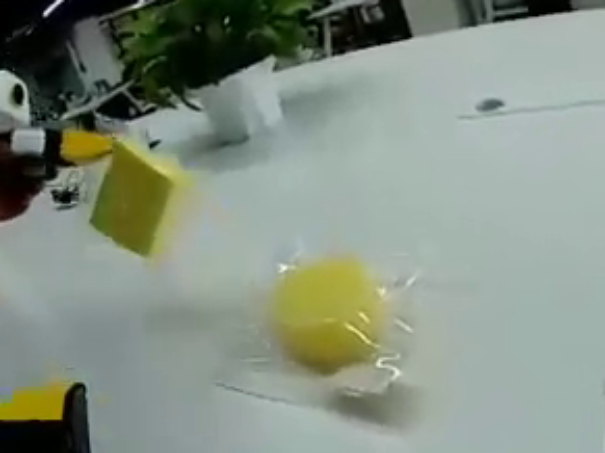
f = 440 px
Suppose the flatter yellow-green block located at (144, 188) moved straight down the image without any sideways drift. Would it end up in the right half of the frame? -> no
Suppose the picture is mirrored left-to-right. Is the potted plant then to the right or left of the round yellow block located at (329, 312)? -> right
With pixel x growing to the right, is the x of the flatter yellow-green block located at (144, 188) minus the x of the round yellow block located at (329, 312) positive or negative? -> negative
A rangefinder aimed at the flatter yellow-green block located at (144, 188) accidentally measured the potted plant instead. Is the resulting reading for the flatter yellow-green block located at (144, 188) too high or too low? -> too high
